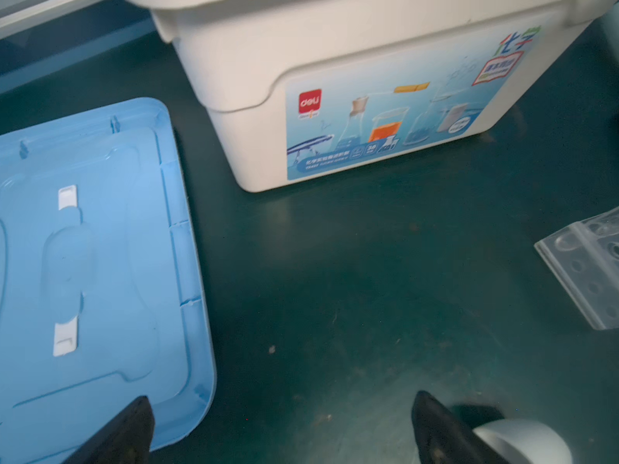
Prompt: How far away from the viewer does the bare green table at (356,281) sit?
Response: That's 22.6 cm.

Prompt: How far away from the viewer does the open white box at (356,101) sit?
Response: That's 18.8 cm.

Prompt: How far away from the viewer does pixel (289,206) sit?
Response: That's 25.3 cm.

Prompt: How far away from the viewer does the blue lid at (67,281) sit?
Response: That's 20.3 cm.

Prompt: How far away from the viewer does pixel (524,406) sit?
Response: That's 19.6 cm.

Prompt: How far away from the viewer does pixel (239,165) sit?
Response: That's 21.5 cm.

